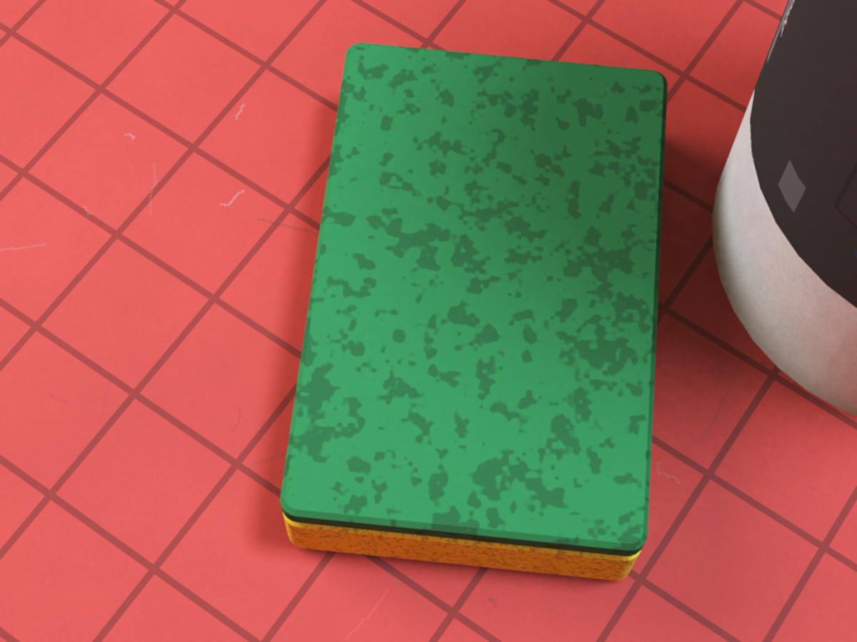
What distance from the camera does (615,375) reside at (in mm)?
290

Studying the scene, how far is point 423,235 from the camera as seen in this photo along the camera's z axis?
0.302 metres

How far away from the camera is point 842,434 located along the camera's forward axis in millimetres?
312

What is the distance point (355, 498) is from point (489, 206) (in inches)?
2.60

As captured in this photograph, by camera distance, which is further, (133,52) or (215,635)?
(133,52)

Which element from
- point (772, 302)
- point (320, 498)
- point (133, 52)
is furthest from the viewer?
point (133, 52)

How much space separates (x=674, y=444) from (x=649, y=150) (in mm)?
60

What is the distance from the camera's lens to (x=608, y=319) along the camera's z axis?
0.295m

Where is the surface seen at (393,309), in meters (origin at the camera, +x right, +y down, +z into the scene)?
(-0.007, -0.002, 0.295)

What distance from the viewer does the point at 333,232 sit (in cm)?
30.2

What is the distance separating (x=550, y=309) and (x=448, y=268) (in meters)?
0.022

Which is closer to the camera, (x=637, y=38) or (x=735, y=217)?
(x=735, y=217)

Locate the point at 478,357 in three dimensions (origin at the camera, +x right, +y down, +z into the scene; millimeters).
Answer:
(9, 7, 291)

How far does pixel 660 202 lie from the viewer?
1.006ft

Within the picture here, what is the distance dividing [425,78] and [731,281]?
7.7 cm

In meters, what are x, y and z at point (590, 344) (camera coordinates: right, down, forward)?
(0.031, 0.005, 0.293)

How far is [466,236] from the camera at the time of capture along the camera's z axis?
30.2 centimetres

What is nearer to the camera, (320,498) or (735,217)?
(320,498)

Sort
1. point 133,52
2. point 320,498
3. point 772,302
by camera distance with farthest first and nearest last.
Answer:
point 133,52 → point 772,302 → point 320,498

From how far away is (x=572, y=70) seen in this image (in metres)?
0.318

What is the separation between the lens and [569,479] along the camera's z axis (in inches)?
11.09

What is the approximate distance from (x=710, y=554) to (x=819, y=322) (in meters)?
0.050

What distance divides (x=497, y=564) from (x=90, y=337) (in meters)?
0.097
